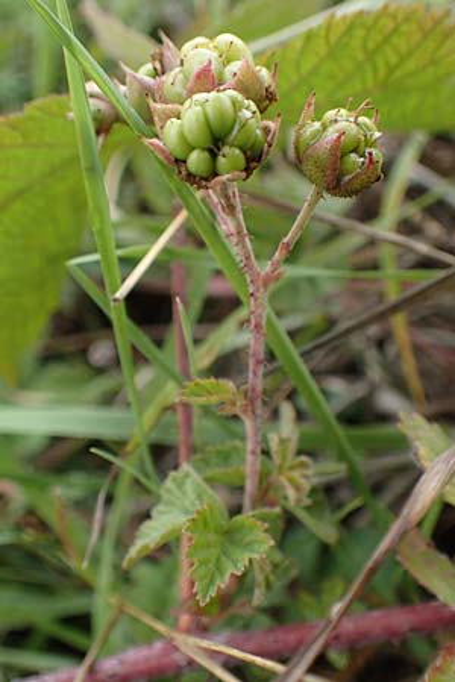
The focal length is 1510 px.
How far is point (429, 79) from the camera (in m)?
0.253
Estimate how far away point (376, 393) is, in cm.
31.1
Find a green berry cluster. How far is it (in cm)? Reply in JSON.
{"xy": [217, 71], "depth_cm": 18.6}
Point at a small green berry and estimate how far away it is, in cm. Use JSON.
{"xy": [220, 114], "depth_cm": 17.7}
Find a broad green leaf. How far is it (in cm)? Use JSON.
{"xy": [172, 513], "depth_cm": 21.2}
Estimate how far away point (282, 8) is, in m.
0.308
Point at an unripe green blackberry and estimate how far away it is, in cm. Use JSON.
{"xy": [338, 150], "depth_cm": 17.9}
